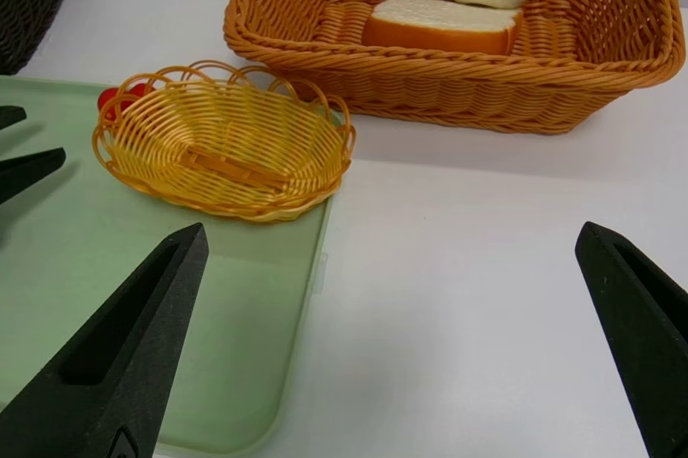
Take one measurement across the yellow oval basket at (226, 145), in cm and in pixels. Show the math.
Real span ~ 18.1 cm
Edges: (99, 112), (349, 164)
Span in pixels = sqrt((349 - 99)**2 + (164 - 112)**2) = 255 px
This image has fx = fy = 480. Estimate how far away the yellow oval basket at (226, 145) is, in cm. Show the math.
Distance = focal length * real span / span in pixels = 480 * 18.1 / 255 = 34.1 cm
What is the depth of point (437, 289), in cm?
32.1
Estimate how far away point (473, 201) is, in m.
0.352
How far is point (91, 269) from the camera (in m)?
0.342
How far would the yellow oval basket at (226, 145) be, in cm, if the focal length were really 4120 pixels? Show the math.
Distance = focal length * real span / span in pixels = 4120 * 18.1 / 255 = 292.4 cm
